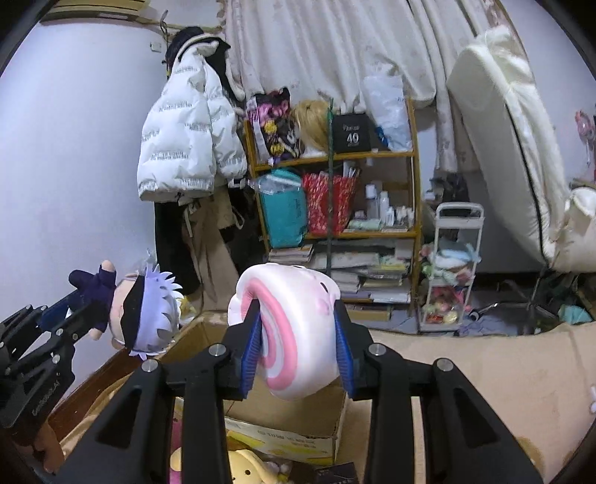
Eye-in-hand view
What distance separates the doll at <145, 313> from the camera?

roughly 148 millimetres

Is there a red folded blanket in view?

no

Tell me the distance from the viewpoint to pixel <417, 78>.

roughly 711 millimetres

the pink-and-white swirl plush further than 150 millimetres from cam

no

